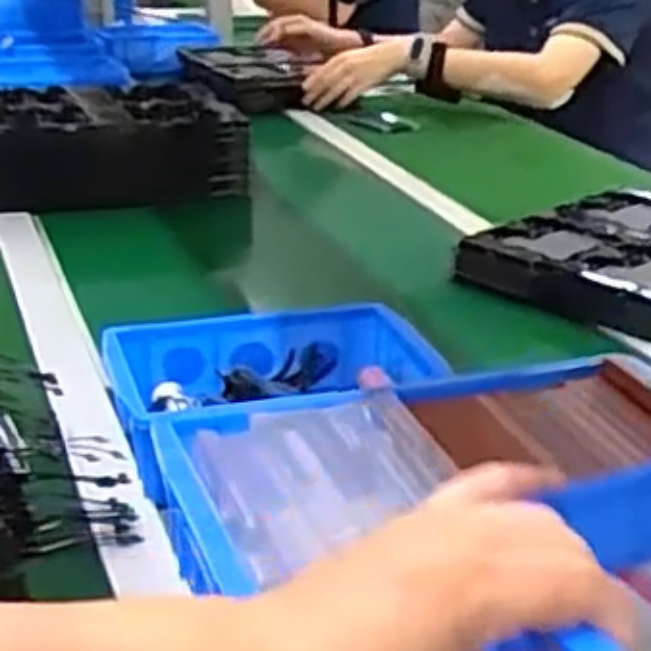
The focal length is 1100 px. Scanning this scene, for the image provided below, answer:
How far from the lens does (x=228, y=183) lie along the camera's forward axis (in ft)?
4.014

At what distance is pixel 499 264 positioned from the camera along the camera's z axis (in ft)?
3.142

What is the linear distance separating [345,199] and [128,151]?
1.809 ft

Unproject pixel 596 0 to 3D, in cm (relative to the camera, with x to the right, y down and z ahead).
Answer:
(40.6, -48.6, 167.7)

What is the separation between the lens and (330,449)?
550 mm

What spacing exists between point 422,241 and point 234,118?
557 mm

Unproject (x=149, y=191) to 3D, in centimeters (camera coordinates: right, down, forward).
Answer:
(-19.6, -14.8, 122.4)

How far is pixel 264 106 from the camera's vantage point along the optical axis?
1.649 metres

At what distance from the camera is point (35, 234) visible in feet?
3.707

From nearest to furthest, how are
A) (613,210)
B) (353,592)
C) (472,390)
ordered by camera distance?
(353,592), (472,390), (613,210)

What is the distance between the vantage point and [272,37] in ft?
6.453

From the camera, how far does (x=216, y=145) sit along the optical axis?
1.222 metres

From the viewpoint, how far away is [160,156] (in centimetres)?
121.2

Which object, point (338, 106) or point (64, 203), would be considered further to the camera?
point (338, 106)

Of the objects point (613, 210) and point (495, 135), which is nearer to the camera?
point (613, 210)

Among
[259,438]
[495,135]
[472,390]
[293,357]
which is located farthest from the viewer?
[495,135]

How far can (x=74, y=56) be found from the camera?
1716 millimetres

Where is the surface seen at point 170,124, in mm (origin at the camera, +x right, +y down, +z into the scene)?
(-171, -221, 1218)

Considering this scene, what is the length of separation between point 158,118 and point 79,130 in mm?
88

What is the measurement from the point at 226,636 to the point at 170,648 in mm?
17

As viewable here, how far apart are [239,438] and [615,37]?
1378mm

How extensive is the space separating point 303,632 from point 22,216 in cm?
90.8

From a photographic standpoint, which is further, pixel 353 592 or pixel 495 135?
pixel 495 135
